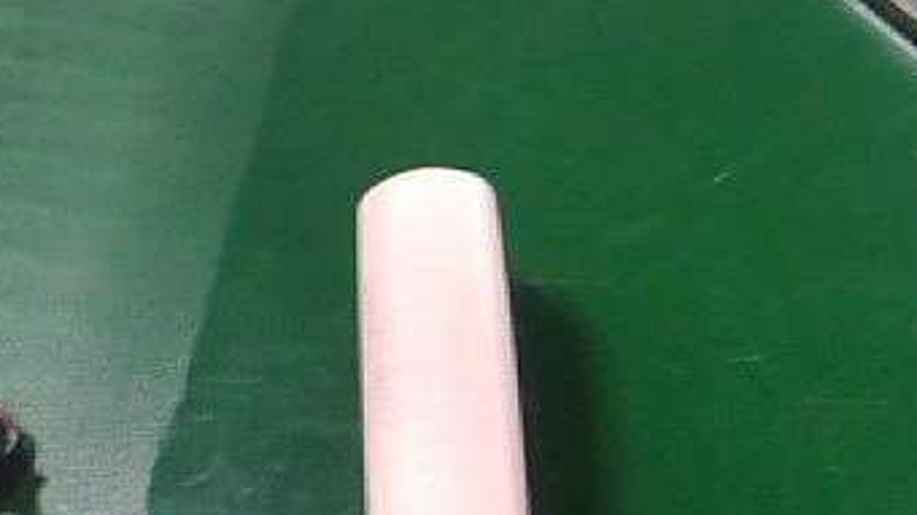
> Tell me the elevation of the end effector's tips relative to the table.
22.3 cm
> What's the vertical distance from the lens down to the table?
34.2 cm
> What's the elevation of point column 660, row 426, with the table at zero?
0.0 cm
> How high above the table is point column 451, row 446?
5.8 cm
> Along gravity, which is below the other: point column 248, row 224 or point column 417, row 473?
Point column 248, row 224
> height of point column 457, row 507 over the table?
5.8 cm
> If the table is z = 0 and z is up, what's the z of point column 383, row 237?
5.5 cm
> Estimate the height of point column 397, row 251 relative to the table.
5.6 cm
